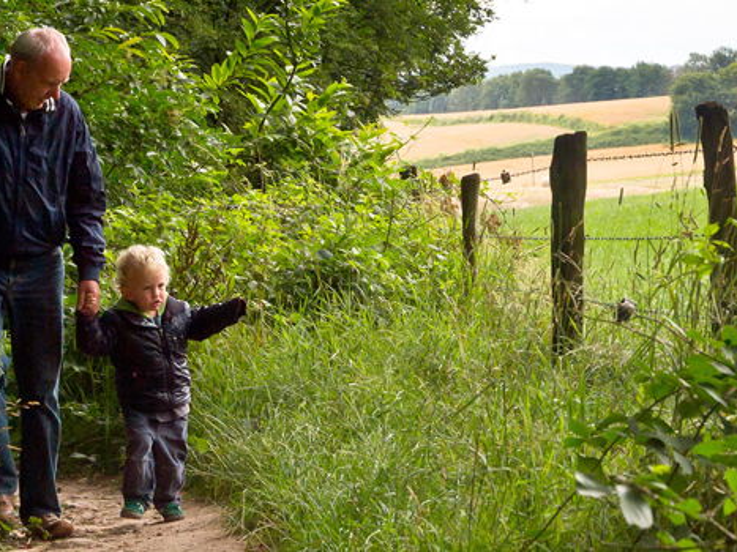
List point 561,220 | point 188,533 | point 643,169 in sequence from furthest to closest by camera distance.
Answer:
point 643,169 → point 561,220 → point 188,533

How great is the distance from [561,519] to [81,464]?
411 centimetres

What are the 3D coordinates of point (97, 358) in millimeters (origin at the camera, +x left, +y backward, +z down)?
(1674, -8324, 512)

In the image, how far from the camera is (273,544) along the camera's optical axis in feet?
18.4

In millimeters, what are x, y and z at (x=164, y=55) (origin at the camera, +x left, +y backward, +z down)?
(1464, -9739, -1586)

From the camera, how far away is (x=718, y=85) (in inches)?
3030

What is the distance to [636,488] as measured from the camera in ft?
9.54

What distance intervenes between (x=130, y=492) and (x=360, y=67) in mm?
16129

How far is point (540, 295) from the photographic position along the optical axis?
6.68 meters

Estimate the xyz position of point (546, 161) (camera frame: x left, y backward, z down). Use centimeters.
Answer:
(-765, -5918, -492)

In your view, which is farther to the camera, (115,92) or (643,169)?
(643,169)

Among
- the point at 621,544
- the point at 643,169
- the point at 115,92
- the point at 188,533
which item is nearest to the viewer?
the point at 621,544

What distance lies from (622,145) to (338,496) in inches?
2855

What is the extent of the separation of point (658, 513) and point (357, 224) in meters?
5.82

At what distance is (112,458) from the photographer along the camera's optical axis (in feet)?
25.9

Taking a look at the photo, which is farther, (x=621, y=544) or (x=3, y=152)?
(x=3, y=152)

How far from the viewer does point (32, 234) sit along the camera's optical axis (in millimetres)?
5817

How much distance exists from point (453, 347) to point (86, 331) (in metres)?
2.01

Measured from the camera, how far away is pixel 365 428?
6403 millimetres

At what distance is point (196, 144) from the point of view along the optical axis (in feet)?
32.3

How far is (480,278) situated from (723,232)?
8.29 ft

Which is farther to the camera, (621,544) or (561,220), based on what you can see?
(561,220)

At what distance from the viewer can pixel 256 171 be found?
12.3 metres
